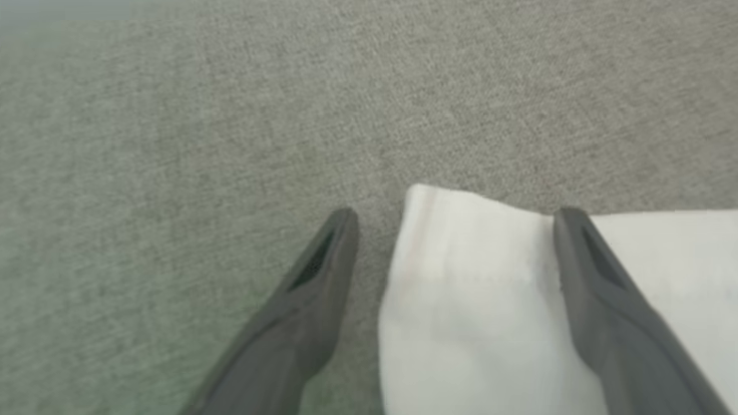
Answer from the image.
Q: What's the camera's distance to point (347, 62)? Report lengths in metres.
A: The camera is 0.128m from point (347, 62).
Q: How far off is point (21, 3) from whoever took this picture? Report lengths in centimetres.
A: The camera is 26.7cm from point (21, 3).
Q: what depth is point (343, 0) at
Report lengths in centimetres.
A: Roughly 14.4cm.
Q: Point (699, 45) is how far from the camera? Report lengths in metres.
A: I'd estimate 0.136m.
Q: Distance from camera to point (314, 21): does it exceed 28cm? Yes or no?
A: no
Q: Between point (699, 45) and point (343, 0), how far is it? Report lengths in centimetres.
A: Just about 10.9cm.
